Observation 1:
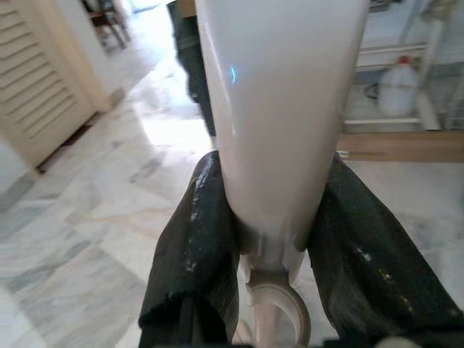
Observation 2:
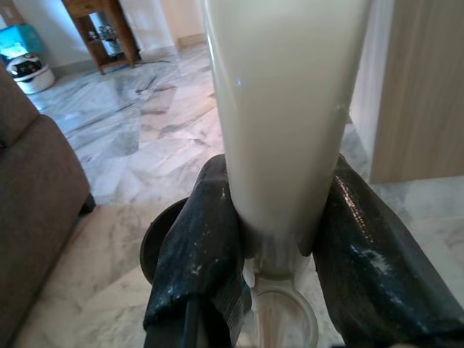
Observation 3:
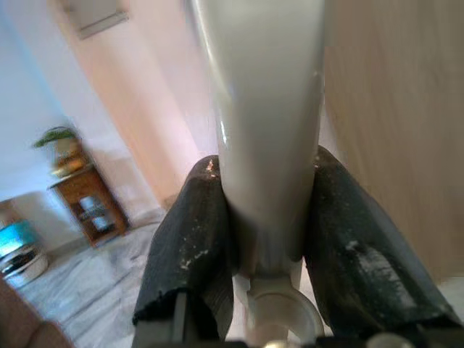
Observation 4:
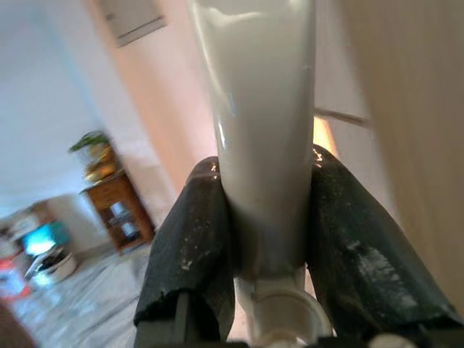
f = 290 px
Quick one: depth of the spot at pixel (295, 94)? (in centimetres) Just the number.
5.7
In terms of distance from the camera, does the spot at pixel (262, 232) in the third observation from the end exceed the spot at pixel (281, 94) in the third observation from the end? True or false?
false
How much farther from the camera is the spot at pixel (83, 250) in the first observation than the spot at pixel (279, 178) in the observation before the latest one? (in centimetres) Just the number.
107.5
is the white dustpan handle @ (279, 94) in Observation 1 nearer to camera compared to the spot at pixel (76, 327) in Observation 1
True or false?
true
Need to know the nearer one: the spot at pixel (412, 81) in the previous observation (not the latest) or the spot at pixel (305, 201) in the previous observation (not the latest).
spot at pixel (305, 201) in the previous observation (not the latest)
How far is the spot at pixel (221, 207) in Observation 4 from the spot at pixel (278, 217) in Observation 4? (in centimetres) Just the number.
1.3
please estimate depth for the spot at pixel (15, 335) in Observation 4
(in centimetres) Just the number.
86.3
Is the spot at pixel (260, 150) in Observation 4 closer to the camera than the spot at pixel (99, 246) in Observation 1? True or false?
true
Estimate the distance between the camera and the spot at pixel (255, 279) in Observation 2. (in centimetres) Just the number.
7.9
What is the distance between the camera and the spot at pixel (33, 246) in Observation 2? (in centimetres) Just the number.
93.8
